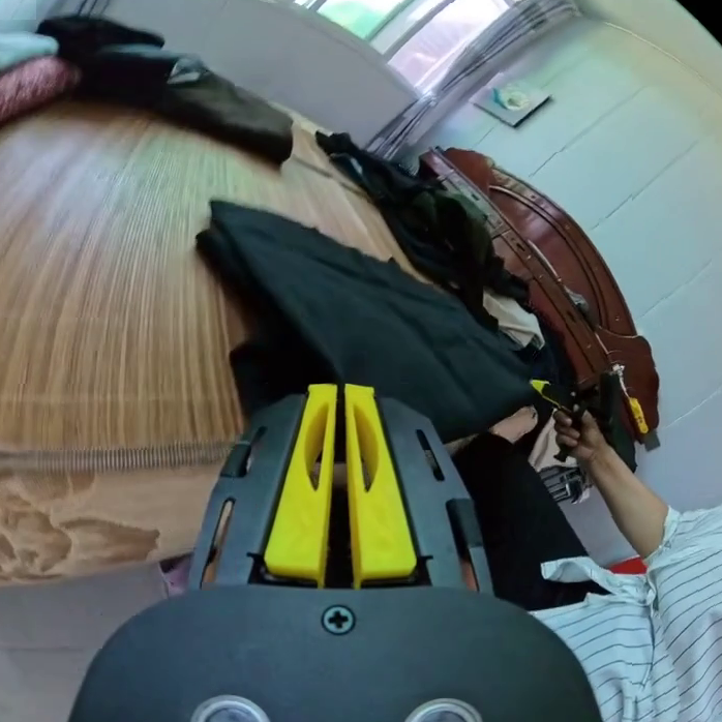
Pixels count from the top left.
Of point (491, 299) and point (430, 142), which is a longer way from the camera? point (430, 142)
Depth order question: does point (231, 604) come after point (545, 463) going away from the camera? no
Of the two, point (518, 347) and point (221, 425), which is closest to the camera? point (221, 425)
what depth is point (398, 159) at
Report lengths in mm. 2499
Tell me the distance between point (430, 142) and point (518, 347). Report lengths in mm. 2414
